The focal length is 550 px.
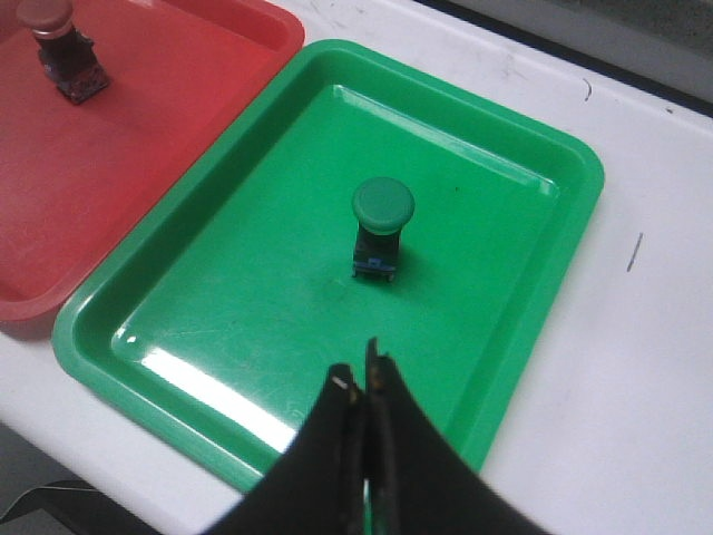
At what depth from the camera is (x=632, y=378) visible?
14.08 inches

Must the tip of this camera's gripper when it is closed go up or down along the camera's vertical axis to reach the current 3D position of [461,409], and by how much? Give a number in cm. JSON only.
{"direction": "down", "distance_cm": 6.1}

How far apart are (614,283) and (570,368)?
0.076m

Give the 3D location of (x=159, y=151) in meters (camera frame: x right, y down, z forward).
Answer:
(-0.150, -0.080, 0.428)

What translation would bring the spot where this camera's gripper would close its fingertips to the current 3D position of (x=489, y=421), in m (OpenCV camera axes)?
(0.074, 0.062, 0.194)

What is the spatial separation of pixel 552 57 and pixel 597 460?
1.141ft

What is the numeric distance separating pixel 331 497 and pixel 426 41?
0.497 m

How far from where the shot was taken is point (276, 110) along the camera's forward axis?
42.9 centimetres

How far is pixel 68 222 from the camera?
1.292ft

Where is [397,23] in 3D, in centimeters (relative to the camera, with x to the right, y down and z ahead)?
(4.1, -21.5, 51.5)

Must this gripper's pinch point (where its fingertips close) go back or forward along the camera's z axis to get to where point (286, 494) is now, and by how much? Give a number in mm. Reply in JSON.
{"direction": "back", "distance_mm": 48}

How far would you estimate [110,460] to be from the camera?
318 mm

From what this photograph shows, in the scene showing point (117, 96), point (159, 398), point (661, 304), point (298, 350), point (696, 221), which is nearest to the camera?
point (159, 398)

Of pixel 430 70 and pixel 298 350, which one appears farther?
pixel 430 70

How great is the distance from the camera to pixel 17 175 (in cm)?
41.1

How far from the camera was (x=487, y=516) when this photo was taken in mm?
63

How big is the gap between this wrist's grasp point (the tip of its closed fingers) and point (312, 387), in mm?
234

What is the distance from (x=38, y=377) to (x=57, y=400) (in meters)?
0.020

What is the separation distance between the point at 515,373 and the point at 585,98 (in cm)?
27.7

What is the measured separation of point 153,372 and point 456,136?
28.7 cm

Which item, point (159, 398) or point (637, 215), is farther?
point (637, 215)

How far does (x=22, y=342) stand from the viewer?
0.348 metres

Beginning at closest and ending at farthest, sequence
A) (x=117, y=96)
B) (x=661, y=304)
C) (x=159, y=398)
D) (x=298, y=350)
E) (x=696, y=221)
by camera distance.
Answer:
(x=159, y=398)
(x=298, y=350)
(x=661, y=304)
(x=696, y=221)
(x=117, y=96)

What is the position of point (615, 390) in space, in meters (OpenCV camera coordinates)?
(0.168, 0.087, 0.353)

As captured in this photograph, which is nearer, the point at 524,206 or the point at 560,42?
the point at 524,206

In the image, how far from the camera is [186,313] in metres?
0.363

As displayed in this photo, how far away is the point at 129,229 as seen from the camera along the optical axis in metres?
0.363
